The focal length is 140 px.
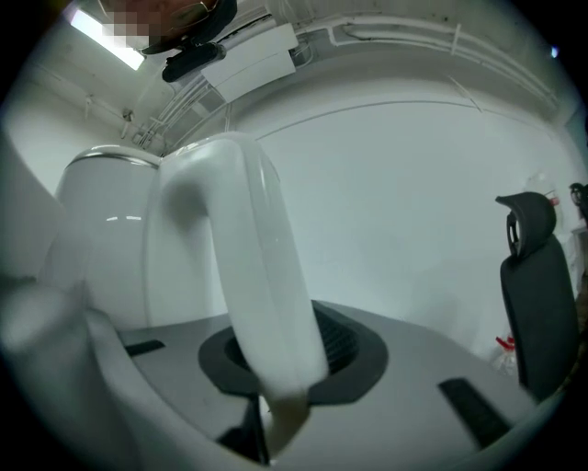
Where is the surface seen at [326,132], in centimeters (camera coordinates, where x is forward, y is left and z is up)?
(79.7, -20.1, 66.8)

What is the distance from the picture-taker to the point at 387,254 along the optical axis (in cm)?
57.5

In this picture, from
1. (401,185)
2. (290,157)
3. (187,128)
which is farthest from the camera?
(187,128)

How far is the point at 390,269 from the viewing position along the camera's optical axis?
55.8 centimetres

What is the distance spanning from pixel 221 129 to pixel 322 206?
5.188 ft

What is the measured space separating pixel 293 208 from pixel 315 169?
267mm

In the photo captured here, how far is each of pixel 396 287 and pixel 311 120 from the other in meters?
1.168

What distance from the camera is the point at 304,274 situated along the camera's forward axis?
0.694 meters

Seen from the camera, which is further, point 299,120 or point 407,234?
point 299,120

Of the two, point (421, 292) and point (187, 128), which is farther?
point (187, 128)

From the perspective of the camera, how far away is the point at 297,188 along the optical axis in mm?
798

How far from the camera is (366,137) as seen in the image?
700 millimetres

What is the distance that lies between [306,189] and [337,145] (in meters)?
0.343

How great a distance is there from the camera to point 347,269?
24.76 inches

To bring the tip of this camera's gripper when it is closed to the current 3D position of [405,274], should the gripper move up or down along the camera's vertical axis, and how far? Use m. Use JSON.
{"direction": "down", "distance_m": 0.131}

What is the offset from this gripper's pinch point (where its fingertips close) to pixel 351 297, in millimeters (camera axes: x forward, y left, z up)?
(492, -265, -244)

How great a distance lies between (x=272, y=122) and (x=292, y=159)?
0.527 m

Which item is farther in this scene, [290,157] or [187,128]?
[187,128]

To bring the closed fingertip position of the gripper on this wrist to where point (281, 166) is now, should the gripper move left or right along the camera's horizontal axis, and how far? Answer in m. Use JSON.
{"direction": "left", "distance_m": 0.089}

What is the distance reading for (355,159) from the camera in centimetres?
70.3

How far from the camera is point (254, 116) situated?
1.137 metres

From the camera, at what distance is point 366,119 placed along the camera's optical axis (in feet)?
2.350

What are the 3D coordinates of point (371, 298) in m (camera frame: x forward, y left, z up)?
(0.566, -0.347, -0.296)

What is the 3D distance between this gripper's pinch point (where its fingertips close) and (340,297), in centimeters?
60.6

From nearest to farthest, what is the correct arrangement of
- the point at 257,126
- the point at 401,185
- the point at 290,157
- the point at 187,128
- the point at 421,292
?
the point at 421,292 → the point at 401,185 → the point at 290,157 → the point at 257,126 → the point at 187,128

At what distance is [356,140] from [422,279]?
83.4 centimetres

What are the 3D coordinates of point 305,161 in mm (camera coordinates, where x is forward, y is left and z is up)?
(812, -58, 451)
